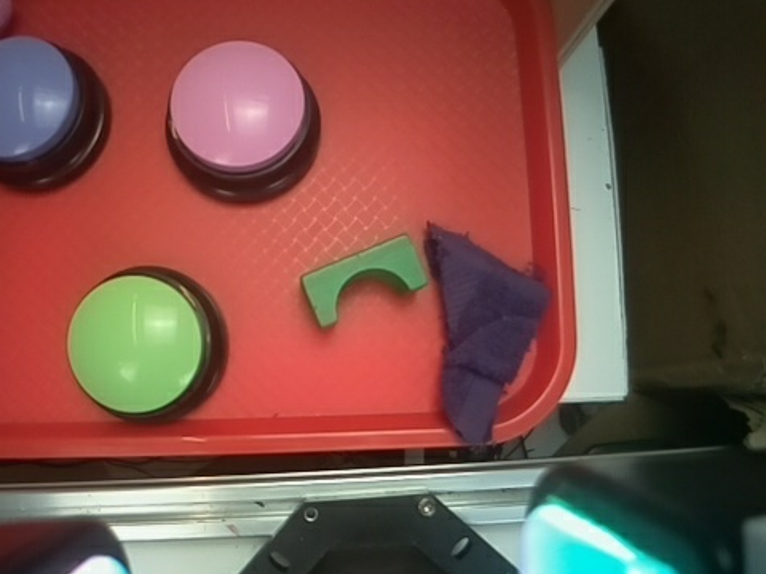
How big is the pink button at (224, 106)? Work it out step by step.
Real size ≈ 7.0 cm
Edge pixels: (169, 106), (304, 106)
Size in the image = 304 − 169 = 135 px
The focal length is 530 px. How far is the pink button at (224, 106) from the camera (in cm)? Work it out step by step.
Distance = focal length × real size / size in the image = 530 × 7.0 / 135 = 27.5 cm
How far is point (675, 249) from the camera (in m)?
0.315
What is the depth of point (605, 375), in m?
0.307
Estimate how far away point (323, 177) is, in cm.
30.1
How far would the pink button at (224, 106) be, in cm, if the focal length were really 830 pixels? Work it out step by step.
Distance = focal length × real size / size in the image = 830 × 7.0 / 135 = 43.0 cm
